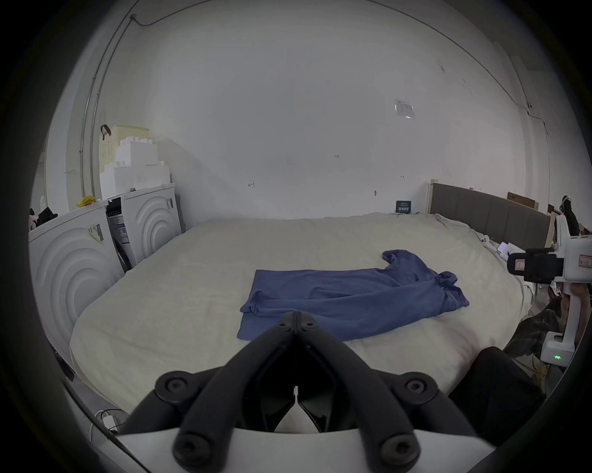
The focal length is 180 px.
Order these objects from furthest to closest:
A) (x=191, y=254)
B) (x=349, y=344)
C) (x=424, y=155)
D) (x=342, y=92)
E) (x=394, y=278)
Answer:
(x=424, y=155), (x=342, y=92), (x=191, y=254), (x=394, y=278), (x=349, y=344)

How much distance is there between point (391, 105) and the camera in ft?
3.51

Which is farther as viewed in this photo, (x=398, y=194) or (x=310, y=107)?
(x=398, y=194)

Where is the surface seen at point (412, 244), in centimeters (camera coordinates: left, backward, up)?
(-57.2, -74.0, -3.7)

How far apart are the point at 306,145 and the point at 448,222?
3.980 feet

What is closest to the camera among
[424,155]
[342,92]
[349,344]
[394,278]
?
[349,344]

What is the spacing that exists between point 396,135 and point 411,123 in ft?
0.83

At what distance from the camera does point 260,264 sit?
2.042ft

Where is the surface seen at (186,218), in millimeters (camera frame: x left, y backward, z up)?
(927, -1283, 160)

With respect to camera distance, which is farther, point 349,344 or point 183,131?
point 183,131

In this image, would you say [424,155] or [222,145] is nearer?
[222,145]

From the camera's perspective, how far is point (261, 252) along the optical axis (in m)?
0.72

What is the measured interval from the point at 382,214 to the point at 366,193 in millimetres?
215

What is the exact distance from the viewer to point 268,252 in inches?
27.98

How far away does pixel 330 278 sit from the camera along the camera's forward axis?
1.717 ft

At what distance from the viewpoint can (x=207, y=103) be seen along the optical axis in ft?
3.21

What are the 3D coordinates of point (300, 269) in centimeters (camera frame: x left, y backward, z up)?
(-1.3, -58.6, -11.0)

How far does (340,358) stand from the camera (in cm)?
6.1

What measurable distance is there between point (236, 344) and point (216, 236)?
28.22 inches

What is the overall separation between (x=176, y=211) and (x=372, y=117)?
5.608ft

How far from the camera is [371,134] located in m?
1.16

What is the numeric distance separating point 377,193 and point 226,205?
4.006 ft

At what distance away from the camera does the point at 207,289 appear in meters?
0.47
